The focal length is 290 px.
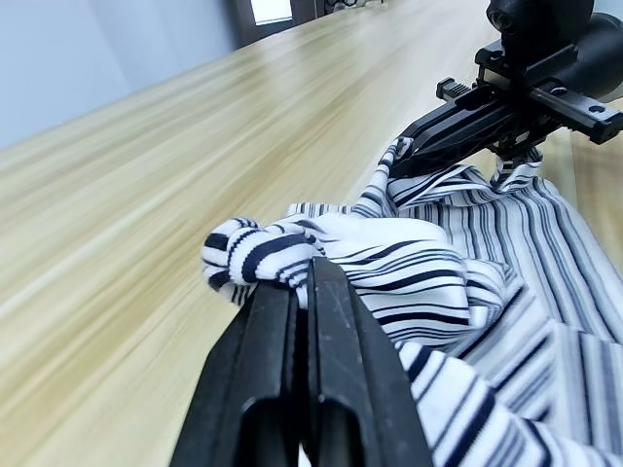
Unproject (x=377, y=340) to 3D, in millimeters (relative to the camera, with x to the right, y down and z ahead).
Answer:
(13, 19, 62)

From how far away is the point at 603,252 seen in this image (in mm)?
181

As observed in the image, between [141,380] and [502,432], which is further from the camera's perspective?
[141,380]

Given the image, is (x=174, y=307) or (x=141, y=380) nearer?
(x=141, y=380)

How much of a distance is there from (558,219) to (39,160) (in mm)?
694

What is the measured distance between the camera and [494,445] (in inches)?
4.45

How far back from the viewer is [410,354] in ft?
0.422

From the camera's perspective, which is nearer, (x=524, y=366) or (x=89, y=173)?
(x=524, y=366)

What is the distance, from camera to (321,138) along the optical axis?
1.235ft

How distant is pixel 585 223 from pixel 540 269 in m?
0.059

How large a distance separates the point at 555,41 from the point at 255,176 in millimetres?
262

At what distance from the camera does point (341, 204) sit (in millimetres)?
263

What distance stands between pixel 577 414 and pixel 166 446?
0.184m

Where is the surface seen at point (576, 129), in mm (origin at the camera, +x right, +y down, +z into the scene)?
(131, -60, 146)

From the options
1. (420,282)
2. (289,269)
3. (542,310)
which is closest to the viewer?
(289,269)

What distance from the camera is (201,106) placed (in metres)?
0.570

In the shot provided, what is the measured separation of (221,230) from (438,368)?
0.355 ft

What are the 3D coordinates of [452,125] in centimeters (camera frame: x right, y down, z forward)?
(7.7, -7.0, 16.6)

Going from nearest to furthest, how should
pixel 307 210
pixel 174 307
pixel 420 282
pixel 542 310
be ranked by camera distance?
pixel 420 282
pixel 542 310
pixel 174 307
pixel 307 210

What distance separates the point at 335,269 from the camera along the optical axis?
0.078 metres

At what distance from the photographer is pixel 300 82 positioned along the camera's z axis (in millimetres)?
593

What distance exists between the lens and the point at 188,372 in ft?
0.550

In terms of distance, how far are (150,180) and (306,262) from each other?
0.351 meters
